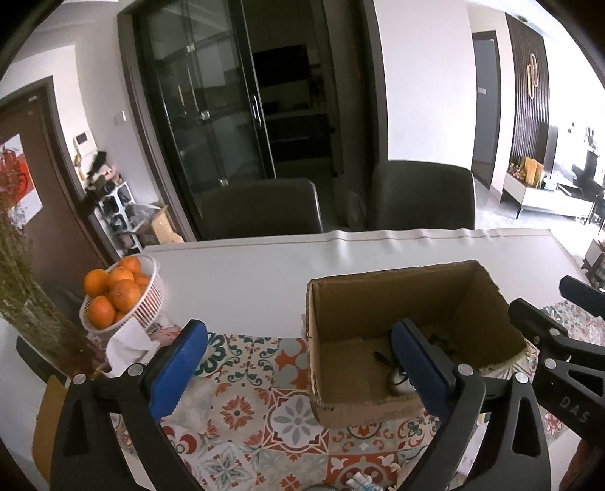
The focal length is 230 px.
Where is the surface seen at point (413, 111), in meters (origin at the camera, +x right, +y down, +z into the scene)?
(0.632, -0.814, 1.001)

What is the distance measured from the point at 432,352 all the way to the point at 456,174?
0.785 metres

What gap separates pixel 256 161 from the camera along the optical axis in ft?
4.681

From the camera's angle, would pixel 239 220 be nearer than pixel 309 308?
No

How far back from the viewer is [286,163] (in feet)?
10.306

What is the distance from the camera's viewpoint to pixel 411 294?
0.271 m

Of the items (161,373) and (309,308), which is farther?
(309,308)

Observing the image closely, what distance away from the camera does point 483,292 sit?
233 millimetres

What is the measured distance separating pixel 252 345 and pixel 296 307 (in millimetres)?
112

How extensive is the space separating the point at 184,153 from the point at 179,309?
1.378 metres

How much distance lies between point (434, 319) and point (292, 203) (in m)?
0.459

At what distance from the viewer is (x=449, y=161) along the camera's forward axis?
1.161 m

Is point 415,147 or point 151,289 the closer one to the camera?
point 151,289

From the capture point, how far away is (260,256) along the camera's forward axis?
0.566 m

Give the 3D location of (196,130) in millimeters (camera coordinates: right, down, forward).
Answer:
(-693, -851, 1284)

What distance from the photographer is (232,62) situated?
97.7cm

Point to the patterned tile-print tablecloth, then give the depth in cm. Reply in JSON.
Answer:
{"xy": [249, 407], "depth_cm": 29.4}

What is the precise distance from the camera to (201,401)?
0.303 meters
